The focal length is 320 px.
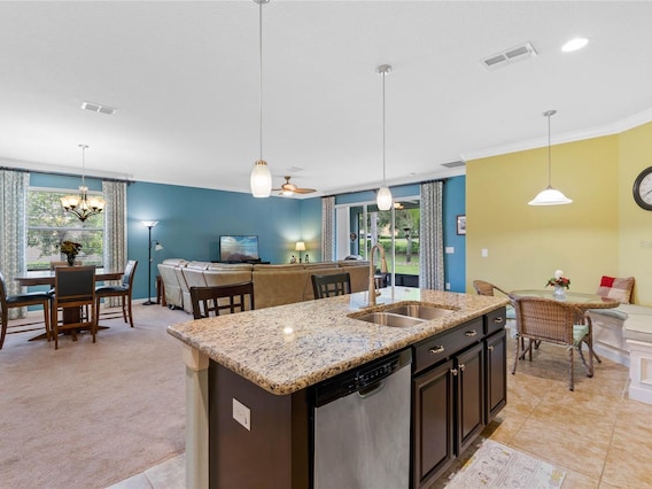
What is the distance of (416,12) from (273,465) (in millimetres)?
2515

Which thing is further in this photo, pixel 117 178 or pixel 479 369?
pixel 117 178

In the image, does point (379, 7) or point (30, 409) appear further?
point (30, 409)

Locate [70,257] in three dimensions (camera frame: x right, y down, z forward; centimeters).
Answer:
(-352, 18, 432)

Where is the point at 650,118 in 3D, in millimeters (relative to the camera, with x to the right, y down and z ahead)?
(3565, -1385, 3712)

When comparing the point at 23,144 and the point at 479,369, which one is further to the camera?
the point at 23,144

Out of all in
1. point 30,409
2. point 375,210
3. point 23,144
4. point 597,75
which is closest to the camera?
point 30,409

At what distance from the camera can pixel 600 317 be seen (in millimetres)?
3811

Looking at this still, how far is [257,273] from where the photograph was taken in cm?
477

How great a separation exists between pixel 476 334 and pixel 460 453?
683mm

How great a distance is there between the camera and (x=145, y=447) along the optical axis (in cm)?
207

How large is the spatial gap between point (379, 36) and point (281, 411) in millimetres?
2390

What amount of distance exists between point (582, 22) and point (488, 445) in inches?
112

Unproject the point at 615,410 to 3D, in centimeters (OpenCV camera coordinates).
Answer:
(227, 130, 264)

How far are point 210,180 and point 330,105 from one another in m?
4.88

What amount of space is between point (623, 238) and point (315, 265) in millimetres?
4033

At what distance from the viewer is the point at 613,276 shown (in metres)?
4.13

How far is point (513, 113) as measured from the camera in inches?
146

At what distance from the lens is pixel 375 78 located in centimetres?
285

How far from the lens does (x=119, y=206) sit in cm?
646

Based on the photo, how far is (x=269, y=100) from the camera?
324 centimetres

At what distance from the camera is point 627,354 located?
3521 millimetres

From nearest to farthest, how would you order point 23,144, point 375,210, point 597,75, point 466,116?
point 597,75, point 466,116, point 23,144, point 375,210
